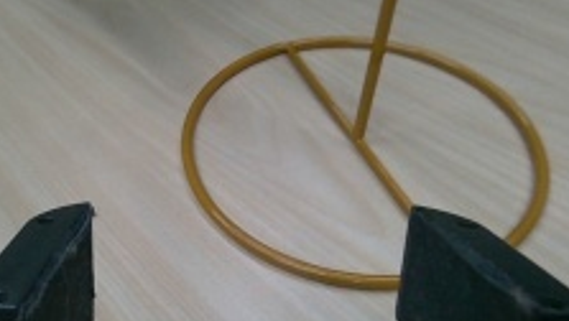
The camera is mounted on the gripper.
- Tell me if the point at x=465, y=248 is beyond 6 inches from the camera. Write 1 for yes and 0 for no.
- 0
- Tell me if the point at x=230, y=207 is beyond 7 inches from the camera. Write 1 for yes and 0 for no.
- 1
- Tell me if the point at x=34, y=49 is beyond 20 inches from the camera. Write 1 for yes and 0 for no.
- 0
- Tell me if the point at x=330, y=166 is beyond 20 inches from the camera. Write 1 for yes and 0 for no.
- 0
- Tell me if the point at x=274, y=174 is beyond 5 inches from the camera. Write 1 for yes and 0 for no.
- 1
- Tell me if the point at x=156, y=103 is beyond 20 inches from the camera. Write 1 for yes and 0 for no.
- 0
